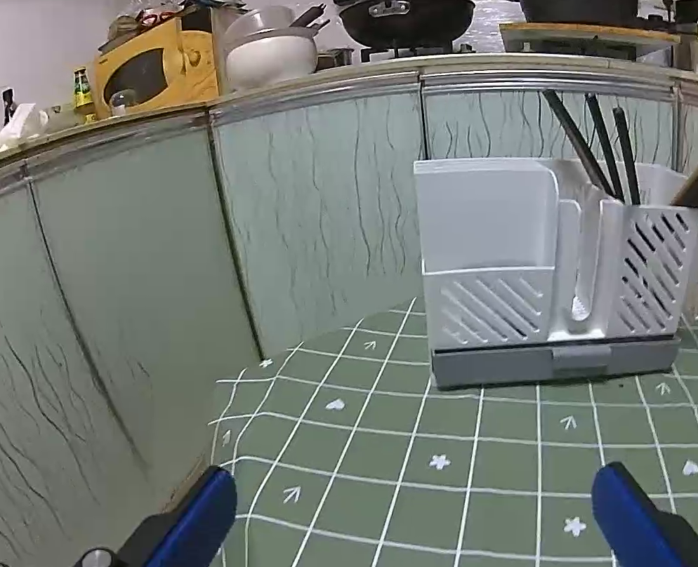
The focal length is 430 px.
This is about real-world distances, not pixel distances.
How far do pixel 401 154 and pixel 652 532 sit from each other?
2.490 feet

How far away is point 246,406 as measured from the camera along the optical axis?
388 millimetres

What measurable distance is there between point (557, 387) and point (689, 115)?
58.4 centimetres

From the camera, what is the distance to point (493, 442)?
0.963 feet

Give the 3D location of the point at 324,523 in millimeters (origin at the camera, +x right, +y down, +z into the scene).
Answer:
(-21, 155, 252)

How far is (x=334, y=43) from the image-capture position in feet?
4.018

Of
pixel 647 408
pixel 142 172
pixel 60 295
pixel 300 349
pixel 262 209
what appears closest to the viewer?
pixel 647 408

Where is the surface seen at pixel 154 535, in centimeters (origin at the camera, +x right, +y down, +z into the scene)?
(-4.4, 5.1, 7.5)

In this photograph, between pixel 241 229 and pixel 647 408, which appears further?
pixel 241 229

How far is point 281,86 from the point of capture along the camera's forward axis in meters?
0.783

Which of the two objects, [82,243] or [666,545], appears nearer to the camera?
[666,545]

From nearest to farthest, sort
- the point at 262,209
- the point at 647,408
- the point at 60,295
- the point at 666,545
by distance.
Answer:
the point at 666,545, the point at 647,408, the point at 60,295, the point at 262,209

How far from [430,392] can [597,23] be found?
0.882m

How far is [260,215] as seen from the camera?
0.913 metres

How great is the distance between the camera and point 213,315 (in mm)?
914

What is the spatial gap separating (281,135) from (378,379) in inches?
23.76

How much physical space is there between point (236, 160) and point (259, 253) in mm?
215

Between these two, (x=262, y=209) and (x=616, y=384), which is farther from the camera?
(x=262, y=209)

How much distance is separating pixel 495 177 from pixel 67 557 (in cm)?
76.8

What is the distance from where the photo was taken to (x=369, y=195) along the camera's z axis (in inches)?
32.08

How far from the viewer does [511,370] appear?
34.2cm

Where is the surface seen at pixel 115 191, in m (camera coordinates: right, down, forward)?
(-0.401, -0.169, 0.655)

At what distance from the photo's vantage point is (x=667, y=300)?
30.3 cm
